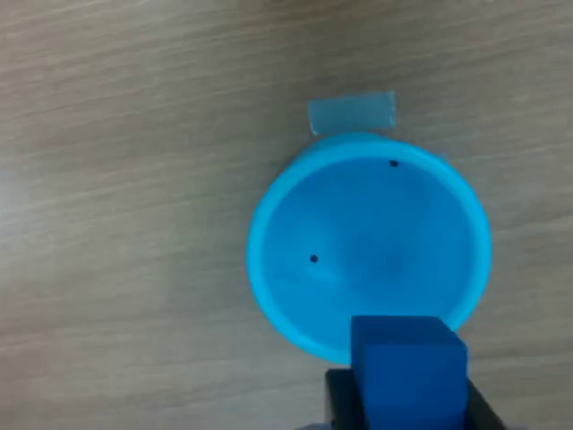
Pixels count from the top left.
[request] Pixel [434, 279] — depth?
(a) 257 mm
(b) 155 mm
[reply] (a)
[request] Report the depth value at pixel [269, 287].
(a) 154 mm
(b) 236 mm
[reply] (b)
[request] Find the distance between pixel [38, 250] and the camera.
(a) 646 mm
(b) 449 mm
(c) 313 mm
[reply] (c)
